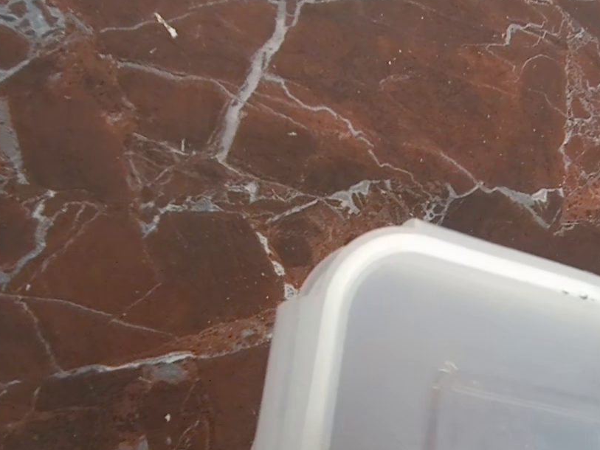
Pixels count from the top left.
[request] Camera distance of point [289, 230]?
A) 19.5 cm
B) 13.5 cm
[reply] A
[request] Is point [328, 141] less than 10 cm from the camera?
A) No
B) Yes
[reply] A
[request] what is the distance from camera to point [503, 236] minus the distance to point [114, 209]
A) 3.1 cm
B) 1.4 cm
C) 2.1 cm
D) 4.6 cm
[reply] A
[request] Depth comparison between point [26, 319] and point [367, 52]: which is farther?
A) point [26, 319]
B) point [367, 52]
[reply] B
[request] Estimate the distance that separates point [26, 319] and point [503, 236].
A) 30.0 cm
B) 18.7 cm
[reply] B
